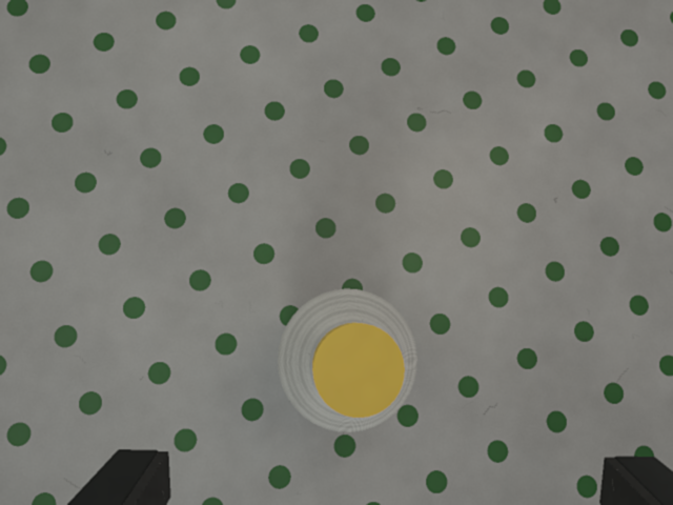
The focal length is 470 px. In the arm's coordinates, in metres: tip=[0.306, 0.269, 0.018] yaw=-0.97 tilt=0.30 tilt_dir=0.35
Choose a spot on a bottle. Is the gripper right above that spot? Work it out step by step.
Bottle: pixel (347, 360)
Going straight down, the gripper lands at: (351, 409)
Error right in the picture ≈ -0.003 m
Error up in the picture ≈ 0.019 m
Picture right, in the arm's axes = (cos(yaw), sin(yaw)) = (cos(-0.97), sin(-0.97)) = (0.565, -0.825)
Picture up, in the arm's axes = (-sin(yaw), cos(yaw)) = (0.825, 0.565)
Move = error right * picture right + error up * picture up = -0.003 * (0.565, -0.825) + 0.019 * (0.825, 0.565) = (0.014, 0.013) m
Goal = tip + move = (0.306, 0.269) + (0.014, 0.013) = (0.320, 0.282) m
Distance to move = sqrt(0.014^2 + 0.013^2) = 0.019 m
Lined up (within 0.02 m)? 0.019 < 0.02, so yes
